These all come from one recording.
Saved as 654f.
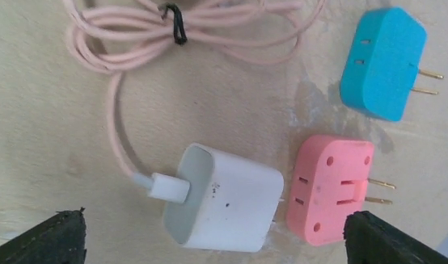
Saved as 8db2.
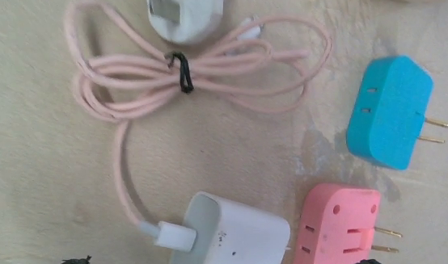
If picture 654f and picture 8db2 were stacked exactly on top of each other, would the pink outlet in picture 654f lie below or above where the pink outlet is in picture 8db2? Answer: above
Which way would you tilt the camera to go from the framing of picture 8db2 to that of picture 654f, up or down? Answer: down
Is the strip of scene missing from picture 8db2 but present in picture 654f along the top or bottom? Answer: bottom
